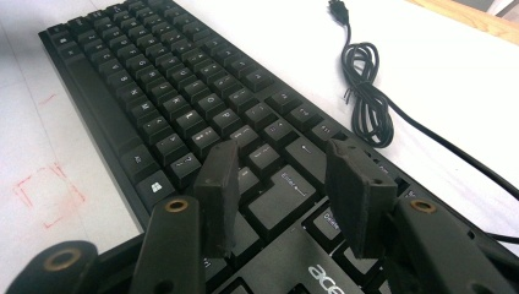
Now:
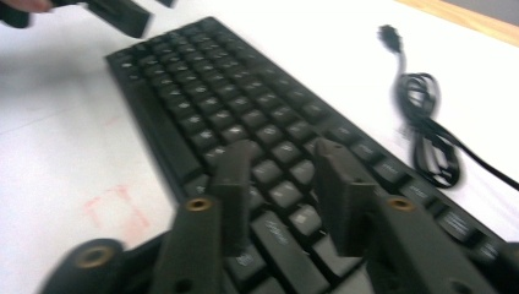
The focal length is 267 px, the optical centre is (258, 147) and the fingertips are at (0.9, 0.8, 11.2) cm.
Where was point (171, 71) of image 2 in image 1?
[113, 46]
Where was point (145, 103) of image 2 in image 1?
[82, 79]
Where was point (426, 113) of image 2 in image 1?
[367, 79]
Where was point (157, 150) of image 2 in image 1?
[94, 124]
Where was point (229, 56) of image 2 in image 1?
[174, 30]
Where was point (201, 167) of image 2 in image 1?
[138, 137]
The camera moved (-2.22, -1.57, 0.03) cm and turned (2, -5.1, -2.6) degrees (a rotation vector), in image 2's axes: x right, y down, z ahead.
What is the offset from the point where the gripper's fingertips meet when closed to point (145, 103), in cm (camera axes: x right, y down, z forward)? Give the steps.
Match in image 1: (82, 79)
Lens distortion: small
Without the rotation = (82, 79) rotated by (-2, 5.1, 2.6) degrees = (118, 85)
Parallax in x = 118 - 145 = -27 px
Pixels from centre = 118 - 258 = -140 px
Depth = (focal length * move right - pixels from centre * move ahead) / parallax = (267 * (-2.22) - (-140) * 0.03) / (-27) = (-592.74 - (-4.2)) / (-27) = -588.54 / (-27) = 21.8 cm
Right of the camera = (x - centre x) * depth / focal length = (145 - 258) * 21.8 / 267 = -9.2 cm
Down from the camera = (y - centre y) * depth / focal length = (103 - 147) * 21.8 / 267 = -3.6 cm
Offset = (right, down, depth) - fingertips = (-9.2, -3.6, 21.8) - (0.9, 0.8, 11.2) = (-10.1, -4.4, 10.6) cm
Between the fingers? no
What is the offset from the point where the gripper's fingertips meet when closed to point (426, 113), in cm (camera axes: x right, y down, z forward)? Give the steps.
Match in image 1: (367, 79)
Lens distortion: small
Without the rotation = (367, 79) rotated by (-2, 5.1, 2.6) degrees = (398, 92)
Parallax in x = 398 - 426 = -28 px
Pixels from centre = 398 - 258 = 140 px
Depth = (focal length * move right - pixels from centre * move ahead) / parallax = (267 * (-2.22) - 140 * 0.03) / (-28) = (-592.74 - 4.2) / (-28) = -596.94 / (-28) = 21.3 cm
Right of the camera ≈ 13.6 cm
Down from the camera ≈ -2.7 cm
Offset = (right, down, depth) - fingertips = (13.6, -2.7, 21.3) - (0.9, 0.8, 11.2) = (12.7, -3.5, 10.1) cm
Between the fingers? no
